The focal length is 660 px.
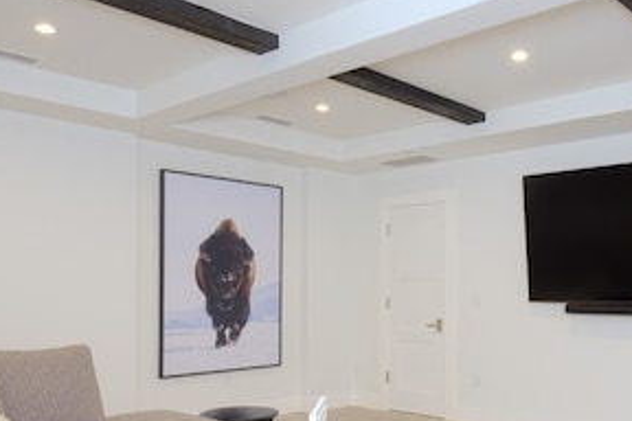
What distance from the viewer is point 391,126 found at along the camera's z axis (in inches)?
230

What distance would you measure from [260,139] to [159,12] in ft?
7.91

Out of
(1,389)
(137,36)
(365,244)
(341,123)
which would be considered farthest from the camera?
(365,244)

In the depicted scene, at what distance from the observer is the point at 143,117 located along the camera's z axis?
16.8 ft

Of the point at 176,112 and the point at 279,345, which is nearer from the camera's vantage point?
the point at 176,112

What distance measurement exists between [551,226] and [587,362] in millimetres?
1141

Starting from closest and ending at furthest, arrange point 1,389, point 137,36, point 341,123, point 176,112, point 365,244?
point 1,389
point 137,36
point 176,112
point 341,123
point 365,244

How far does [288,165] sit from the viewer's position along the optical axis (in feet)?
21.9

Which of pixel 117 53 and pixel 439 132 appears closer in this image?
pixel 117 53

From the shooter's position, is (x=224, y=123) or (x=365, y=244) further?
(x=365, y=244)

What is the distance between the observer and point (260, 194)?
6430 millimetres

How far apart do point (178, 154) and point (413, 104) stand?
2.23 m

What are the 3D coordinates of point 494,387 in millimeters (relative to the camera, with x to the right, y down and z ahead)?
(1587, 1569, 5591)

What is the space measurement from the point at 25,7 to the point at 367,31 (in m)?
1.72

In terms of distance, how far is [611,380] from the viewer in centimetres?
475

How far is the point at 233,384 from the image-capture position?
20.0 ft

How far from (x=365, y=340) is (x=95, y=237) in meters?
2.80

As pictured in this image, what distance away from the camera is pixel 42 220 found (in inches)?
205

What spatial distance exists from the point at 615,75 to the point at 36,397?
3.80 meters

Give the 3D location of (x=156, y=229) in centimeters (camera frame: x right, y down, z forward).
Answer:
(-126, 18, 582)

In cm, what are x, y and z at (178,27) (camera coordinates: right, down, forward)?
(-66, -91, 373)

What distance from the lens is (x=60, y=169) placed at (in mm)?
5307

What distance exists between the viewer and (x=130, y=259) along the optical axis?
5.55 metres
